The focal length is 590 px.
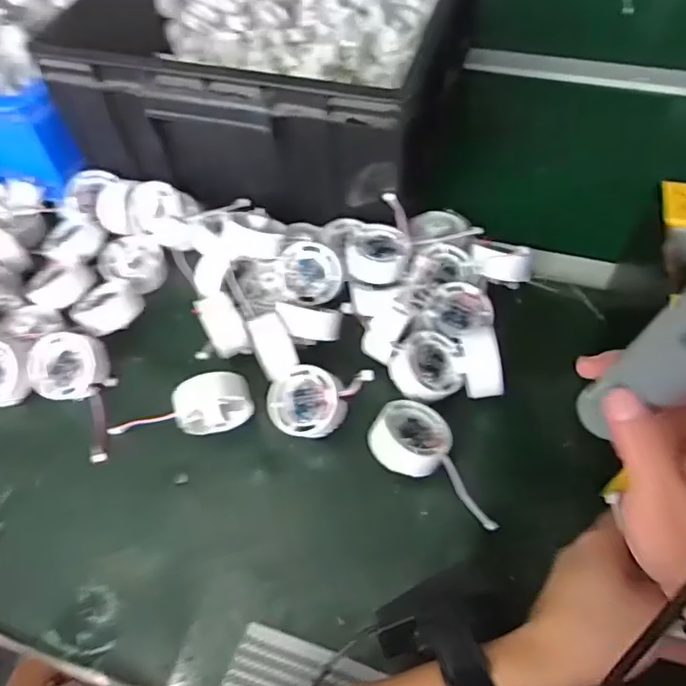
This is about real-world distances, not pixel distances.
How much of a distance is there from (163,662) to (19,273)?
1.247ft

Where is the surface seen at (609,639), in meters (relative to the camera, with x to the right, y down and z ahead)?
(0.132, 0.147, 0.290)

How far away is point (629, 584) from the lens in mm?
301

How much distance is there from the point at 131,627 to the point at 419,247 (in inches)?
14.60

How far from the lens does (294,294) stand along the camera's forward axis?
518 mm

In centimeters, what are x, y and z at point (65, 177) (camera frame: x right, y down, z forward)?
(-28.6, -17.0, 60.4)

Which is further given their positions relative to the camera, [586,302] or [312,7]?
[312,7]

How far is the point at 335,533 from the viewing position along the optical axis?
1.413 feet

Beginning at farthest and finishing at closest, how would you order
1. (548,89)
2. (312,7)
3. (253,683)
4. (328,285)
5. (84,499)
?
(548,89), (312,7), (328,285), (84,499), (253,683)

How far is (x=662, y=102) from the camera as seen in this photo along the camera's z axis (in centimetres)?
67.9

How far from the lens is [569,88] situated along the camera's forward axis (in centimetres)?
76.8

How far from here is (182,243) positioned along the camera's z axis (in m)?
0.566

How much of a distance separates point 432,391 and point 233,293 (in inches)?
7.31

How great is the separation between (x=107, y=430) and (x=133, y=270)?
16.8cm

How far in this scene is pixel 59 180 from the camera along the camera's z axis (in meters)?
0.607

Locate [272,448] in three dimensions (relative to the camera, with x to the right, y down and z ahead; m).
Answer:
(-0.056, 0.084, 0.467)

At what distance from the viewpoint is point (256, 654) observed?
0.381 m

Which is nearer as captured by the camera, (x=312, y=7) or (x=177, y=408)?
(x=177, y=408)

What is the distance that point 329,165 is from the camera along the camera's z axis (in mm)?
512

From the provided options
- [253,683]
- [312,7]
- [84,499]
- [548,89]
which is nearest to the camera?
[253,683]

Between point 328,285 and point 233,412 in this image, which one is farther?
point 328,285

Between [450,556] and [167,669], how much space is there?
0.661 feet
